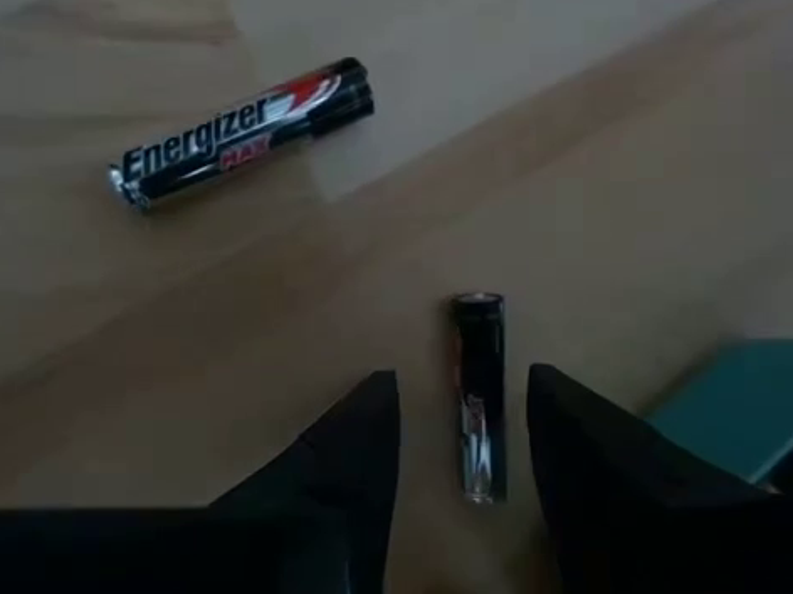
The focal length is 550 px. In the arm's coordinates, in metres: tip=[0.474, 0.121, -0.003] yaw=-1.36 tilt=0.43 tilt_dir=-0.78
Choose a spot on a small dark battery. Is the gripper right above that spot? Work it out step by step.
Small dark battery: at (477, 353)
Where the gripper would land: (453, 387)
Gap right in the picture ≈ 0.005 m
Gap up in the picture ≈ 0.007 m
Picture right, in the arm's axes = (cos(yaw), sin(yaw)) = (cos(-1.36), sin(-1.36)) = (0.209, -0.978)
Picture up, in the arm's axes = (-sin(yaw), cos(yaw)) = (0.978, 0.209)
Move = gap right × picture right + gap up × picture up = 0.005 × (0.209, -0.978) + 0.007 × (0.978, 0.209) = (0.008, -0.003) m
Target = tip + move = (0.474, 0.121) + (0.008, -0.003) = (0.482, 0.118) m
Length of the move = √(0.008² + (-0.003)²) = 0.009 m
Lined up (within 0.02 m)? 0.009 < 0.02, so yes
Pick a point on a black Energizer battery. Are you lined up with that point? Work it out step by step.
Black Energizer battery: at (242, 133)
Where the gripper would land: (453, 387)
Gap right in the picture ≈ -0.039 m
Gap up in the picture ≈ 0.046 m
Picture right, in the arm's axes = (cos(yaw), sin(yaw)) = (cos(-1.36), sin(-1.36)) = (0.209, -0.978)
Picture up, in the arm's axes = (-sin(yaw), cos(yaw)) = (0.978, 0.209)
Move = gap right × picture right + gap up × picture up = -0.039 × (0.209, -0.978) + 0.046 × (0.978, 0.209) = (0.037, 0.048) m
Target = tip + move = (0.474, 0.121) + (0.037, 0.048) = (0.511, 0.169) m
Length of the move = √(0.037² + 0.048²) = 0.061 m
Lined up (within 0.02 m)? 0.061 ≥ 0.02, so no
